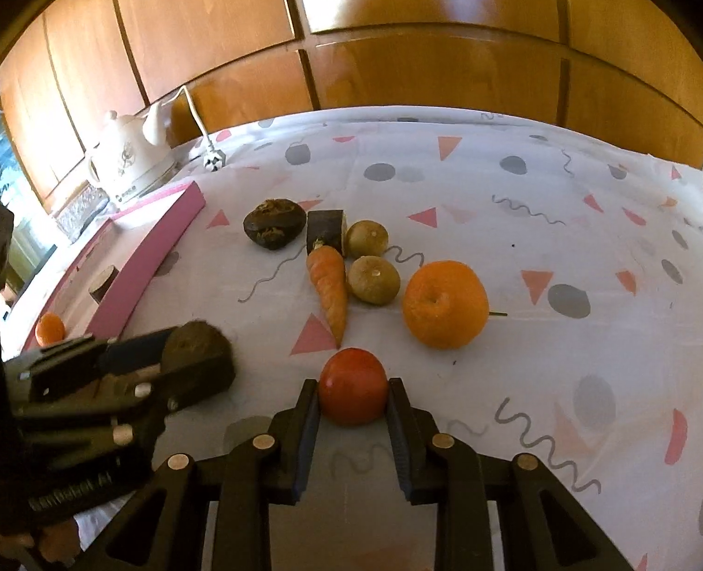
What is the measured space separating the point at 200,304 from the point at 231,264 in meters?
0.038

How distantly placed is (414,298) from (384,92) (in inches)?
14.94

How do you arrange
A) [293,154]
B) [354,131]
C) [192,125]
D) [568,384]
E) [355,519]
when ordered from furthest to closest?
1. [192,125]
2. [354,131]
3. [293,154]
4. [568,384]
5. [355,519]

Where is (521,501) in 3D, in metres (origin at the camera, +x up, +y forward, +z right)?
(-0.052, 0.046, 0.042)

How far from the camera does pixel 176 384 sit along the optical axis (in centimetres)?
9.6

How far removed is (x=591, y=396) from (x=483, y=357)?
64 millimetres

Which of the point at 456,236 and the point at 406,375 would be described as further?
the point at 456,236

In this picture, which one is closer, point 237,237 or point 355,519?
point 355,519

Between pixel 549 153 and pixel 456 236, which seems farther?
pixel 549 153

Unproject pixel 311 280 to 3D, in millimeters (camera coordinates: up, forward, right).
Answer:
(3, 174, -25)

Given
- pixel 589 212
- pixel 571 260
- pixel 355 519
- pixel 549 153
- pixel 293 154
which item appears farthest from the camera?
pixel 293 154

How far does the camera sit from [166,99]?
0.400 m

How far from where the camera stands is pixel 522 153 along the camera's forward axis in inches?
9.13

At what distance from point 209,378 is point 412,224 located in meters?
0.166

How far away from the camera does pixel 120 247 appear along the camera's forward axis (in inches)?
10.56

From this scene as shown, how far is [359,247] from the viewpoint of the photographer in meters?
0.170

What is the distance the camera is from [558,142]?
28.1cm

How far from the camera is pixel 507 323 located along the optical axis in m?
0.134

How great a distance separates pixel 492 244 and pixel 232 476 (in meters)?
0.193

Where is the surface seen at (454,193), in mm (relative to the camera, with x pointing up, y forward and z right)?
(80, 225, 87)

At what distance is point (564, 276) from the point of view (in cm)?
14.9

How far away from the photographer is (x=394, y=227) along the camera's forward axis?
0.203 meters

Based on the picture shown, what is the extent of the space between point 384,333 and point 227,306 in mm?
99
